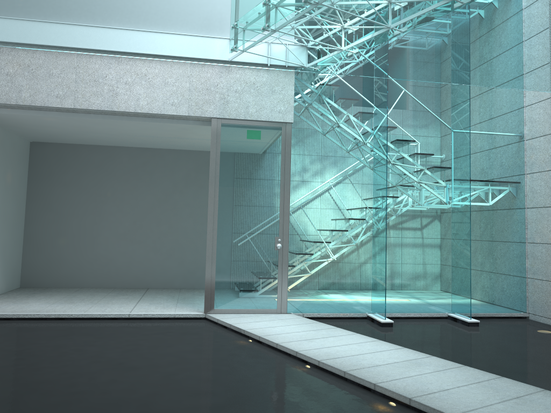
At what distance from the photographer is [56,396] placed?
8.60 ft

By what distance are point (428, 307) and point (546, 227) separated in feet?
5.14

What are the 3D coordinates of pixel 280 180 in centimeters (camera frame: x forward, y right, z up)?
(514, 5, 10)

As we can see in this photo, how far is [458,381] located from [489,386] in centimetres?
17

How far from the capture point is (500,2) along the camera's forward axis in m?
2.24

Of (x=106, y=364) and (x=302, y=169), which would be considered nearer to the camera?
(x=106, y=364)

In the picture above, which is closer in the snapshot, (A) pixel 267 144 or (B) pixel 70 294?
(A) pixel 267 144

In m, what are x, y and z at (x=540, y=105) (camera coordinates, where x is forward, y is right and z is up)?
(5.44, 3.02, 0.97)

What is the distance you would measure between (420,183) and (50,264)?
16.4 ft

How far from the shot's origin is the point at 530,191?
5.54 meters

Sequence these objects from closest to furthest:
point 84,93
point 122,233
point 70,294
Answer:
point 84,93, point 70,294, point 122,233

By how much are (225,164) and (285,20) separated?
3.08 meters

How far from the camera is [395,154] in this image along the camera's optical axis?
538cm

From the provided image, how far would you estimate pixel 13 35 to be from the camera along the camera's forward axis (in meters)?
1.87

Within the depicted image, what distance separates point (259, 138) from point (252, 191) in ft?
1.91

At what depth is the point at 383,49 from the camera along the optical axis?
83.8 inches

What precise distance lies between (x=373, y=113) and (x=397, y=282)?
1.90m

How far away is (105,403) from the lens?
2.54 metres

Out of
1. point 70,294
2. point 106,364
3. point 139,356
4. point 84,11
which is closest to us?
point 84,11

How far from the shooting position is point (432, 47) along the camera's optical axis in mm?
2168

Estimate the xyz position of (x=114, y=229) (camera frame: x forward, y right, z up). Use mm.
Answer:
(6712, -2261, -562)

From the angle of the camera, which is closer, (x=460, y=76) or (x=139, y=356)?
(x=460, y=76)

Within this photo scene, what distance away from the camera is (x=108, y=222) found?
6.71m
